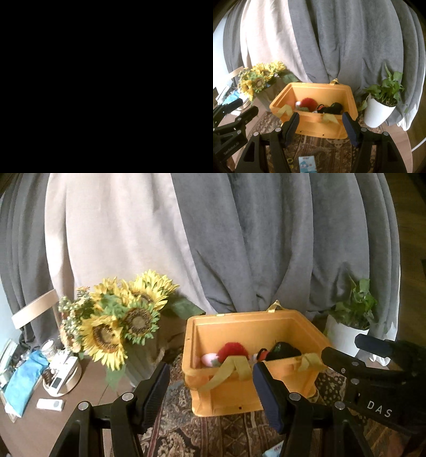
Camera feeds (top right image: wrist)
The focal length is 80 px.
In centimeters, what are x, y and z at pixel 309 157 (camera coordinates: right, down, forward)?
(-3.7, 21.7, 20.3)

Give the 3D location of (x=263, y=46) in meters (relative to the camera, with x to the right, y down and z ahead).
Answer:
(-0.347, -0.272, 0.350)

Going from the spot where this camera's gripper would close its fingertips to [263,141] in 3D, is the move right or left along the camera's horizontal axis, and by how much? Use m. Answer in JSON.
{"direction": "left", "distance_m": 0.059}

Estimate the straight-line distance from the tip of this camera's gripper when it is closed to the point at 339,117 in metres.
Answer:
0.101

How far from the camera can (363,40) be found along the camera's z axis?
0.966 ft

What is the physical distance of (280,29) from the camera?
0.300m

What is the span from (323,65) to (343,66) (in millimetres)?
98

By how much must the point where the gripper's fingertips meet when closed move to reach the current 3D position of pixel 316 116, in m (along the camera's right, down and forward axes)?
(-0.014, 0.035, 0.091)

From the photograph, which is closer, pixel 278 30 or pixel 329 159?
pixel 329 159

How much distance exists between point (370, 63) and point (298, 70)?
39.1cm

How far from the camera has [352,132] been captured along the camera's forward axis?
7.5 centimetres

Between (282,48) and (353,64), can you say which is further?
(282,48)

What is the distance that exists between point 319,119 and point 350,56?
255 mm

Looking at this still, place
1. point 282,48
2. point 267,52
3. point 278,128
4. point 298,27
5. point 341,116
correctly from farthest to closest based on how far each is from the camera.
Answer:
point 267,52, point 282,48, point 298,27, point 341,116, point 278,128

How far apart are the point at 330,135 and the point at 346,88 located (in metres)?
0.214

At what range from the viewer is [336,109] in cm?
31.9

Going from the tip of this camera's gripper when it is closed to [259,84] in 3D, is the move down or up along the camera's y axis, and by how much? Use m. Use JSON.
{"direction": "up", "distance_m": 0.065}

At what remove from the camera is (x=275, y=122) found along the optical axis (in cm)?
34.7

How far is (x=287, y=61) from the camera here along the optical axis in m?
0.392

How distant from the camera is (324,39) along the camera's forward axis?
297mm

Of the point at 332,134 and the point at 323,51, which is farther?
the point at 323,51

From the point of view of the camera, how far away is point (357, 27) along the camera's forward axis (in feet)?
0.689

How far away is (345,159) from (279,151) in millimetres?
284

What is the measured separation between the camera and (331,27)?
0.265 meters

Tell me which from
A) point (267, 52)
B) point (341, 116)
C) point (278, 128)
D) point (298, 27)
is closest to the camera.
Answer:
point (278, 128)

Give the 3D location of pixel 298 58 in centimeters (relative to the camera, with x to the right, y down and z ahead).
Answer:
(-13.3, -19.1, 44.4)

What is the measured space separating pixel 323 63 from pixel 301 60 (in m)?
0.168
